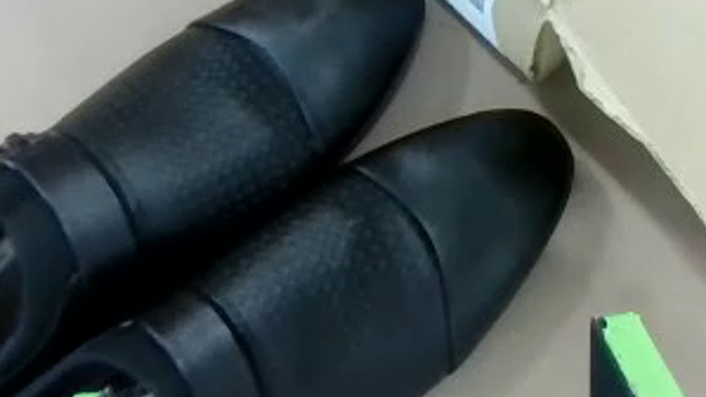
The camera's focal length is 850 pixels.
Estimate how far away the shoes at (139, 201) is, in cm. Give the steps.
Real size ≈ 7.3 cm
Edges: (74, 110), (187, 268)
Size in the image = √((187 - 74)² + (268 - 110)²) = 194 px
Depth = focal length · real size / size in the image = 850 · 7.3 / 194 = 32.0 cm
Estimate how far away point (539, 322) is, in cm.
32.3
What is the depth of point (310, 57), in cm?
32.0
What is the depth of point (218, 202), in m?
0.304
